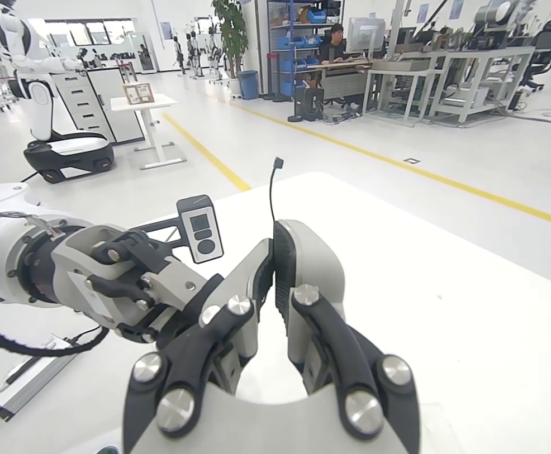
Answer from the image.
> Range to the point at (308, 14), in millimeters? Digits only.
4268
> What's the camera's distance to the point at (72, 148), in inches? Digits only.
94.3
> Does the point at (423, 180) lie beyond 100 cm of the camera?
Yep.
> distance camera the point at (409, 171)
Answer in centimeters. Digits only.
237.8
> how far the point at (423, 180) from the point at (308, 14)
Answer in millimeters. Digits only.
3811
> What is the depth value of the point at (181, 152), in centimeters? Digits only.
308.6
